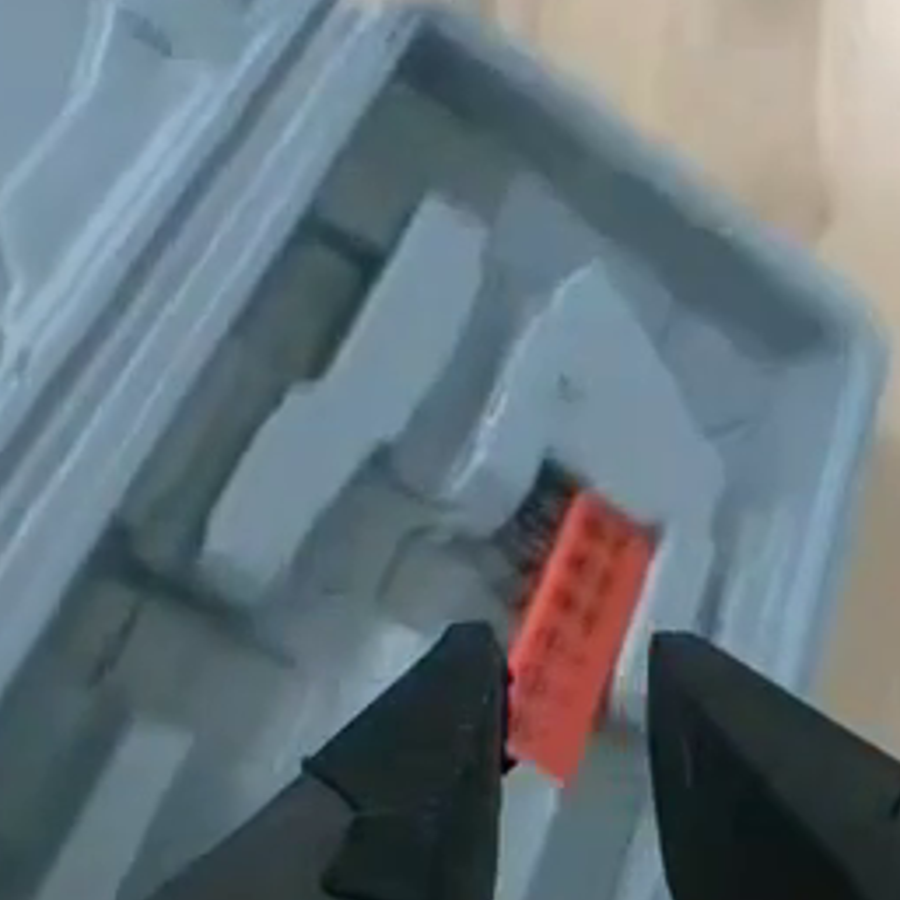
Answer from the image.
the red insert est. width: 1.9 centimetres.
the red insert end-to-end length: 4.6 centimetres.
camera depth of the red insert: 19.0 centimetres.
